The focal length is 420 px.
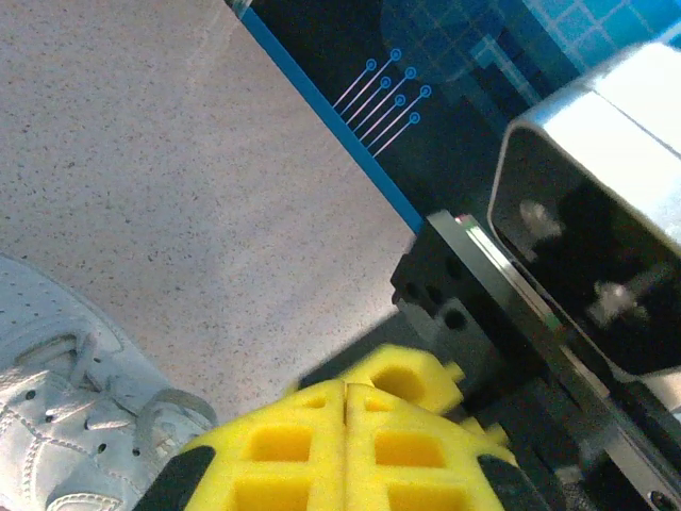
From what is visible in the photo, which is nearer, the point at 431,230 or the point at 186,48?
the point at 431,230

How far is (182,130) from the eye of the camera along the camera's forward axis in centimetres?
42.8

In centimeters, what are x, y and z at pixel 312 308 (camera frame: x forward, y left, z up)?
(41.6, 2.8, -5.3)

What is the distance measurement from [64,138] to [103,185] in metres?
0.050

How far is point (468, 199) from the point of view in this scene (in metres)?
0.667

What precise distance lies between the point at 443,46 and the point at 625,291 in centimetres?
62.4

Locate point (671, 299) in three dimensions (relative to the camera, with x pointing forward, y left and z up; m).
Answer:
(0.064, -0.052, -0.007)

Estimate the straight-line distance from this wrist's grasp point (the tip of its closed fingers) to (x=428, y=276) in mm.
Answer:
48

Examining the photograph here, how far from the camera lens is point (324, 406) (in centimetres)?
7.9

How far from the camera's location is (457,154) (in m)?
0.650

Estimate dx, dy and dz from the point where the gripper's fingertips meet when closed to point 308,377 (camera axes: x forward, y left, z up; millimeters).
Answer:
(11, 9, 4)

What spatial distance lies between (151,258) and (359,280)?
23.9 cm

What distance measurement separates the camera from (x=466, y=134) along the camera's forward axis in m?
0.633

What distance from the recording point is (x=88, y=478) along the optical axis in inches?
6.56

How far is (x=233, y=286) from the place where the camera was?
36.6 centimetres

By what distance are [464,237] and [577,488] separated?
7.4 cm

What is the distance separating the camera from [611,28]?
510mm

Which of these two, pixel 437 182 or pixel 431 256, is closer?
pixel 431 256

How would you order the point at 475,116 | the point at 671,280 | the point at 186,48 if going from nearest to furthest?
the point at 671,280 < the point at 186,48 < the point at 475,116

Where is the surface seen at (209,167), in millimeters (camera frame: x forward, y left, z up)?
(425, 135, 90)

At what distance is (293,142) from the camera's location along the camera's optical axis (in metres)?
0.557

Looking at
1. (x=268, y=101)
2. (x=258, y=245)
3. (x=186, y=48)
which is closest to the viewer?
(x=258, y=245)

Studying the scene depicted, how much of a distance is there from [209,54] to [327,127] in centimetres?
19.5

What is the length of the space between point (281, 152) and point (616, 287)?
486 millimetres

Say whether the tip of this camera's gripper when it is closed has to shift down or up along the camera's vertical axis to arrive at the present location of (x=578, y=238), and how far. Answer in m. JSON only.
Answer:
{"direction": "up", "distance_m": 0.037}

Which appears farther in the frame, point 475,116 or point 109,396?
point 475,116

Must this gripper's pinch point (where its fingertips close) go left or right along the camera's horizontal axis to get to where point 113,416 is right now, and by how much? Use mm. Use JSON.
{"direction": "left", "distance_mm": 97}
